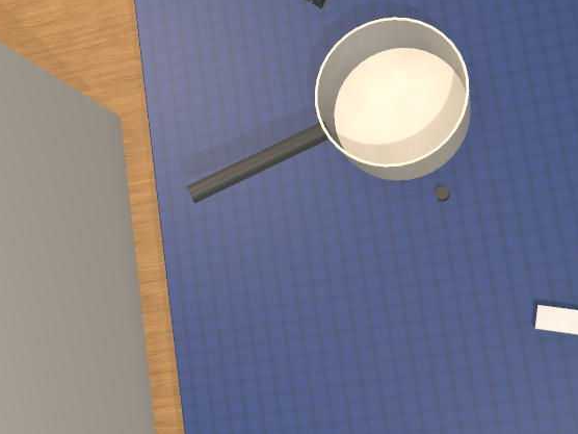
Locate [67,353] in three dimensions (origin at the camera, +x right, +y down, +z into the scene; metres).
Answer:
(-0.373, 0.229, 1.590)

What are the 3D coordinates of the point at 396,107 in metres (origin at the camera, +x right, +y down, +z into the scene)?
(0.129, -0.131, 1.154)

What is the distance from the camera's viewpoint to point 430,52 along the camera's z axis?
3.776ft

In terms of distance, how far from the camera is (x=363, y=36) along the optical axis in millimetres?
1108

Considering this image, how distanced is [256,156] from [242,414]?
0.31 meters

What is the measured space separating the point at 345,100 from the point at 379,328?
0.28 metres

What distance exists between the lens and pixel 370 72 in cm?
116.8

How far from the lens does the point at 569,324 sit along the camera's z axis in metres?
1.05

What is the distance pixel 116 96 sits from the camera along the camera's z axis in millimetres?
2044

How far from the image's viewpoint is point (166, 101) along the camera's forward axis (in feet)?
4.03

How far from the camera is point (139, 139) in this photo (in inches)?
79.38

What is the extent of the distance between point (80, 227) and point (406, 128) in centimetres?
79.4

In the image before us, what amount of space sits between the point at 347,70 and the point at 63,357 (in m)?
0.73

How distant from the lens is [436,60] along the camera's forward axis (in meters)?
1.15

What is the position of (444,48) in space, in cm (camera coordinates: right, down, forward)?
(17.6, -19.1, 109.8)

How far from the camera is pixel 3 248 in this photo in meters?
1.44

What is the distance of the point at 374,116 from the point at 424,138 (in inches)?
2.62
